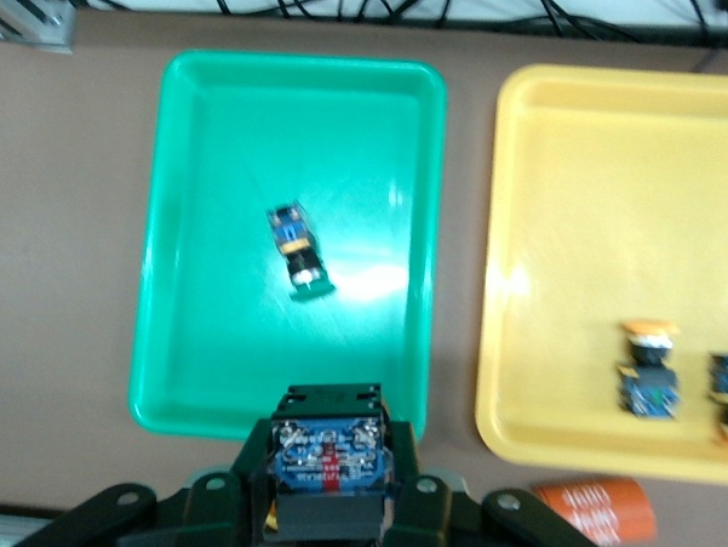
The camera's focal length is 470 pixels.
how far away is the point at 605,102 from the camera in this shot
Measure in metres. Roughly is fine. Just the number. 0.41
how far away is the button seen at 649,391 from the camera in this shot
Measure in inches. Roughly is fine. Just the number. 15
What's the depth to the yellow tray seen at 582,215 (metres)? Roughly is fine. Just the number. 0.41
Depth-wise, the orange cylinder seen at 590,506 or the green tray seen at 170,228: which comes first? orange cylinder
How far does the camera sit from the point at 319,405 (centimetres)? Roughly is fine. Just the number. 14
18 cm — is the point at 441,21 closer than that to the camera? no
